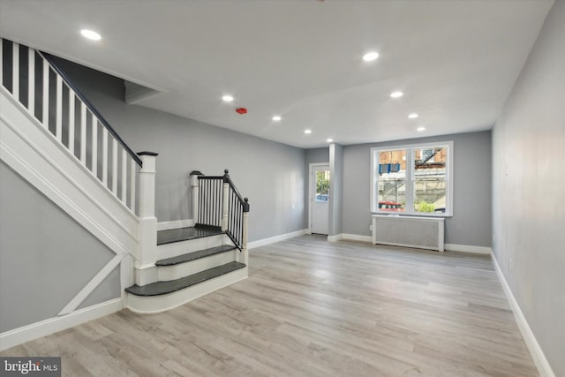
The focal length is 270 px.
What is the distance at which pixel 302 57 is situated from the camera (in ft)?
8.50

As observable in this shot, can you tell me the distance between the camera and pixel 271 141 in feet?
22.2

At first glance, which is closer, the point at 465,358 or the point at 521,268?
the point at 465,358

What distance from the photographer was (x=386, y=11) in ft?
6.23

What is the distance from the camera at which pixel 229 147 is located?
18.4ft

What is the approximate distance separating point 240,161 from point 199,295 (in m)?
3.14

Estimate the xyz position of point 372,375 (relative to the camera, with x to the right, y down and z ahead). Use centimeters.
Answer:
(66, 138, 198)

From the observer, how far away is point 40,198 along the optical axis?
2.48m

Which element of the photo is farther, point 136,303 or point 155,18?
point 136,303

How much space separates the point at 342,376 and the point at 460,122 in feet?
15.9

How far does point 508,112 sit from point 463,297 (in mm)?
2495

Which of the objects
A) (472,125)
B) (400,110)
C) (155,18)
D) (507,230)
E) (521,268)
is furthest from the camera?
(472,125)

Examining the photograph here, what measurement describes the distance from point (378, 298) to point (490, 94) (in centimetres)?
301

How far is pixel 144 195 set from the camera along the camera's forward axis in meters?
3.15

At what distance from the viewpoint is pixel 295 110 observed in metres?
4.30

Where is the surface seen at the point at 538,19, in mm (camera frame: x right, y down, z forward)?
(1891, -1244, 1983)

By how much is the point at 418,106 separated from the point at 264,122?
2.57 m

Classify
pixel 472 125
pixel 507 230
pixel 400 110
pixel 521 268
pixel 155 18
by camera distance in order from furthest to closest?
pixel 472 125 → pixel 400 110 → pixel 507 230 → pixel 521 268 → pixel 155 18

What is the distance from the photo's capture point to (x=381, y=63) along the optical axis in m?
2.66

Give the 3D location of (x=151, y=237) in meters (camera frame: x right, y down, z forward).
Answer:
(-1.56, 0.59, 3.20)

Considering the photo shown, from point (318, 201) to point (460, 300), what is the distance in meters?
4.95

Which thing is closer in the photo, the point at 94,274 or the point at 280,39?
the point at 280,39

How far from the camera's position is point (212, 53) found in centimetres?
255
